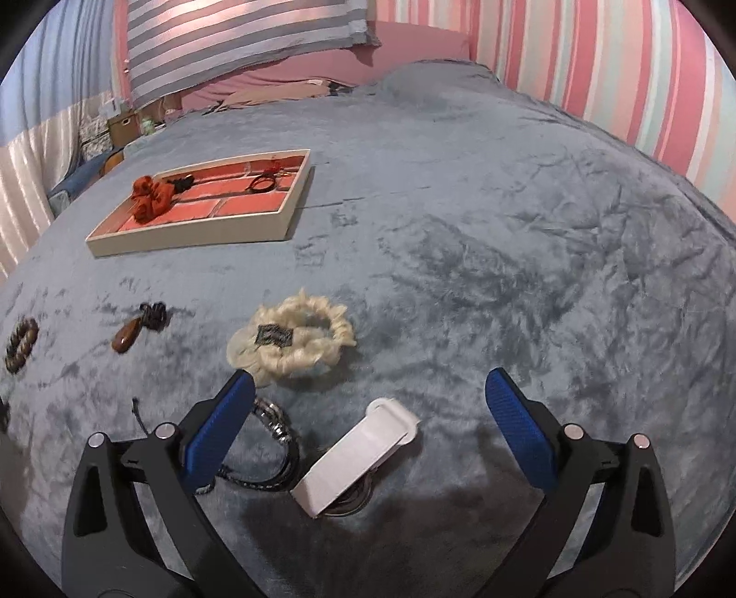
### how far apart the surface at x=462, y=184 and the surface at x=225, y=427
Estimated: 42.0 cm.

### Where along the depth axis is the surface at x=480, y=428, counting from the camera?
15.9 cm or so.

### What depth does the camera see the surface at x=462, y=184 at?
39.0 cm or so.

